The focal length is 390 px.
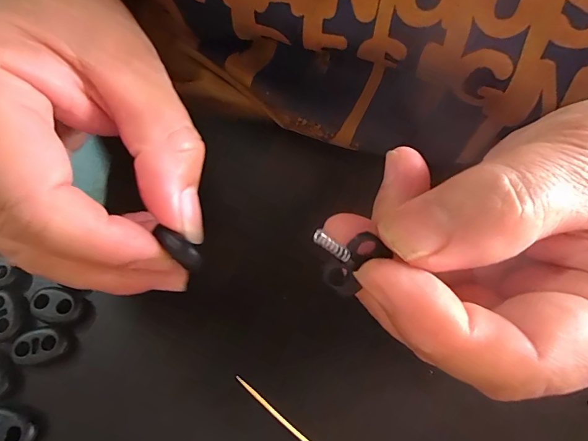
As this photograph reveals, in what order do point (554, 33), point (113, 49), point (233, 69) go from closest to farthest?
point (113, 49)
point (554, 33)
point (233, 69)

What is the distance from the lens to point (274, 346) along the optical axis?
16.8 cm

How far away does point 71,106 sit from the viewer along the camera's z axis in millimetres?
111

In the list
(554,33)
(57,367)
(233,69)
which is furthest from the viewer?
(233,69)

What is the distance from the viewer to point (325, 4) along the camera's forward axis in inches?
5.88

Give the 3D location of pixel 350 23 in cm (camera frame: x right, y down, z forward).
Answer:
(2.1, -7.5, 15.1)

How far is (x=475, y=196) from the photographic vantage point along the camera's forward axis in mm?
91

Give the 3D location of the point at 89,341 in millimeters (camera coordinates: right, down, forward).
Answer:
(-86, 51, 163)

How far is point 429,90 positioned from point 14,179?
0.16m

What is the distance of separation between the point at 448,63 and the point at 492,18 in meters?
0.02

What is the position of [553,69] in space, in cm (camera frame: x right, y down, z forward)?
(9.3, -5.4, 14.3)

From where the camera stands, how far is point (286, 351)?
0.546ft

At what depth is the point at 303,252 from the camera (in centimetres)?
18.5

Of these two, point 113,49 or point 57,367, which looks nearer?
point 113,49

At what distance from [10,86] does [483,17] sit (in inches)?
5.83

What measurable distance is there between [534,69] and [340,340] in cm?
12.8

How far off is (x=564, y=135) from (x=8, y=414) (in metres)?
0.21

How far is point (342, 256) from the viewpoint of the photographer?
9.9cm

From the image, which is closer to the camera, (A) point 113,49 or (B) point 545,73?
(A) point 113,49

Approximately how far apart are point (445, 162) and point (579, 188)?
0.09m

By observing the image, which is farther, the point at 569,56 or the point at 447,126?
the point at 447,126

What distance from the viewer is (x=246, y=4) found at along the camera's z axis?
154mm

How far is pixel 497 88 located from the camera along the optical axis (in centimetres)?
14.9
